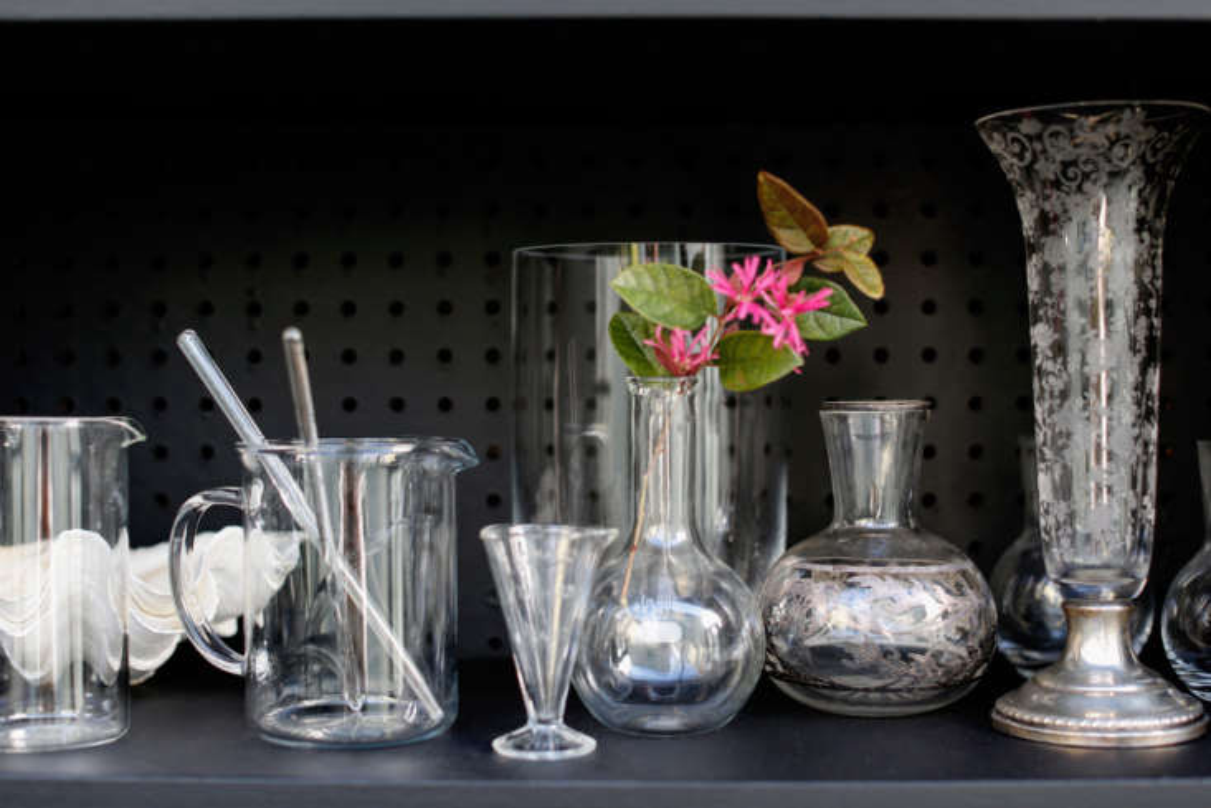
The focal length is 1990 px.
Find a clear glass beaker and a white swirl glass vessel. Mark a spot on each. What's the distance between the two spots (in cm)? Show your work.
Clear glass beaker: pixel (342, 587), depth ≈ 91.1 cm
White swirl glass vessel: pixel (874, 584), depth ≈ 94.6 cm
Difference across the image ≈ 24.8 cm
Depth difference = 94.6 - 91.1 = 3.5 cm
Total distance = √(difference across the image² + depth difference²) = √(24.8² + 3.5²) = 25.0 cm
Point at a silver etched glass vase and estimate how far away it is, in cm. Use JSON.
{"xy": [1096, 400], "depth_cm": 92.5}
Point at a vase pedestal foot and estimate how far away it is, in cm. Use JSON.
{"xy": [1099, 691], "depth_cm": 90.8}
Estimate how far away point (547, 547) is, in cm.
86.6
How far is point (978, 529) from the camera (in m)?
1.132
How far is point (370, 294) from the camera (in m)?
1.138
